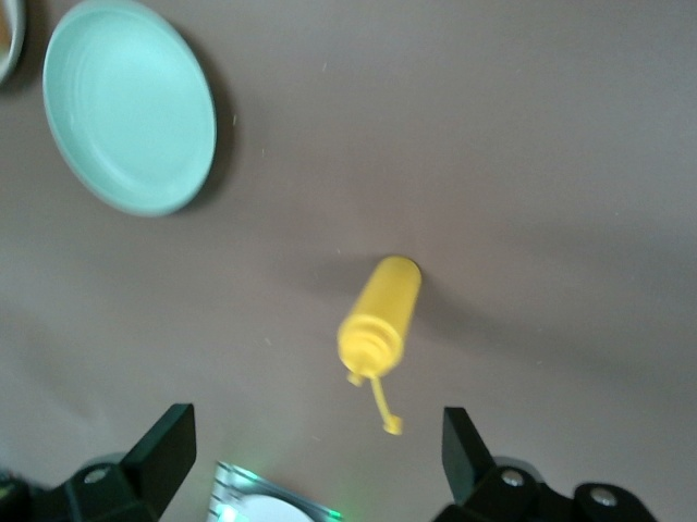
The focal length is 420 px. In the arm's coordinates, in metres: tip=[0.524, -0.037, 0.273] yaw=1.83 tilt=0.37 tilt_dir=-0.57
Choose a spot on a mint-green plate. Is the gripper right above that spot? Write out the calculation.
Mint-green plate: at (129, 102)
Where the gripper would land: (414, 226)
Offset right in the picture ≈ -0.306 m
Offset up in the picture ≈ 0.117 m
Picture right, in the arm's axes = (cos(yaw), sin(yaw)) = (cos(1.83), sin(1.83)) = (-0.256, 0.967)
Picture up, in the arm's axes = (-sin(yaw), cos(yaw)) = (-0.967, -0.256)
Move = offset right × picture right + offset up × picture up = -0.306 × (-0.256, 0.967) + 0.117 × (-0.967, -0.256) = (-0.035, -0.326) m
Goal = tip + move = (0.524, -0.037) + (-0.035, -0.326) = (0.489, -0.363) m
Distance to move = √((-0.035)² + (-0.326)²) = 0.328 m
Lined up (within 0.02 m)? 0.328 ≥ 0.02, so no
